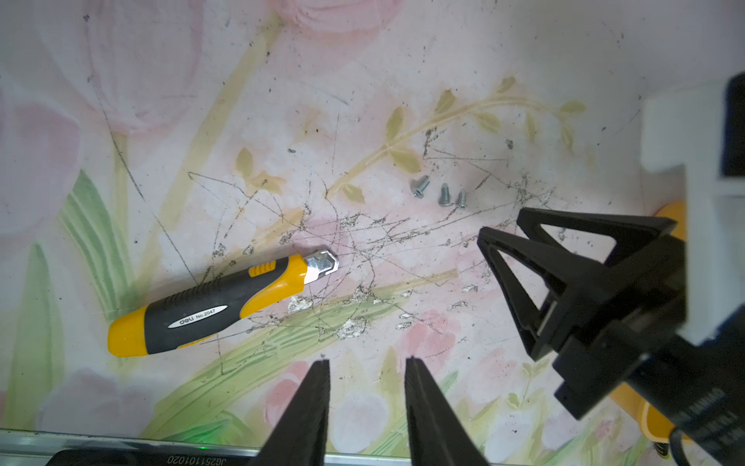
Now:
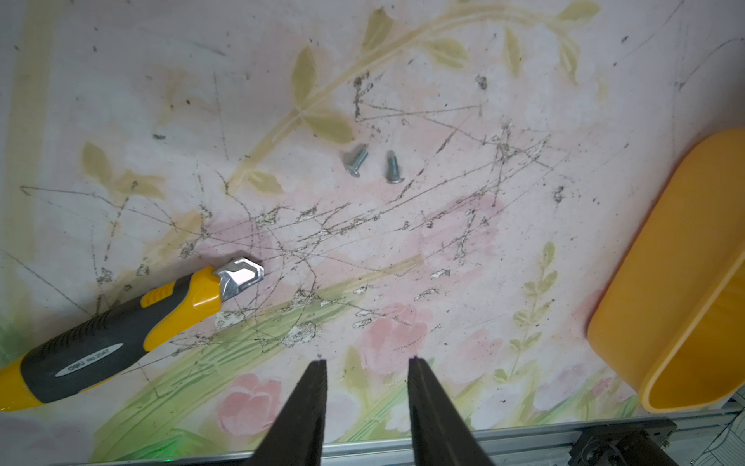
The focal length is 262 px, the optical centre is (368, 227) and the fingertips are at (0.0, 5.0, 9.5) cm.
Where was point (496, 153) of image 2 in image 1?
[517, 195]
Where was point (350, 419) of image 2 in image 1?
[377, 427]
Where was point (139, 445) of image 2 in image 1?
[189, 424]
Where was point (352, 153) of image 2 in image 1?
[418, 181]
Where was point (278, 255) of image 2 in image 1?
[350, 253]
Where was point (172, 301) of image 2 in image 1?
[272, 275]
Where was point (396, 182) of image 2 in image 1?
[446, 205]
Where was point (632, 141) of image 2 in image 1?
[613, 200]
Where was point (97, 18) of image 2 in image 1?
[278, 72]
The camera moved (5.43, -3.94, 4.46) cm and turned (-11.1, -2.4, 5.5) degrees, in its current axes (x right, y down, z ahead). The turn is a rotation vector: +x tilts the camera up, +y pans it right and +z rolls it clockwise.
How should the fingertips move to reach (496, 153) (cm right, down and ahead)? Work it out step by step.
Match in image 1: (517, 195)
Lens distortion: small
Corrected for the turn = (517, 195) rotated by (11.1, 2.4, -5.5) degrees = (533, 124)
Parallax in x = 533 − 496 = 37 px
Pixels from centre = 533 − 368 = 165 px
Depth = (focal length × move right − pixels from centre × move ahead) / parallax = (262 × 5.43 − 165 × 4.46) / 37 = (1422.66 − 735.9) / 37 = 686.76 / 37 = 18.6 cm
Right of the camera ≈ 9.1 cm
Down from the camera ≈ -4.9 cm
Offset = (right, down, depth) − fingertips = (9.1, -4.9, 18.6) − (0.0, 5.0, 9.5) = (9.1, -9.9, 9.1) cm
Between the fingers? no
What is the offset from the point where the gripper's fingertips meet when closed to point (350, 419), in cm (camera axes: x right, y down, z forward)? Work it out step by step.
Match in image 1: (377, 427)
Lens distortion: small
Corrected for the turn = (377, 427) rotated by (11.1, 2.4, -5.5) degrees = (401, 355)
Parallax in y = 355 − 419 = -64 px
Pixels from centre = 355 − 227 = 128 px
Depth = (focal length × move down − pixels from centre × move ahead) / parallax = (262 × (-3.94) − 128 × 4.46) / (-64) = (-1032.28 − 570.88) / (-64) = -1603.16 / (-64) = 25.0 cm
Right of the camera ≈ -1.7 cm
Down from the camera ≈ 17.1 cm
Offset = (right, down, depth) − fingertips = (-1.7, 17.1, 25.0) − (0.0, 5.0, 9.5) = (-1.7, 12.1, 15.5) cm
Between the fingers? no
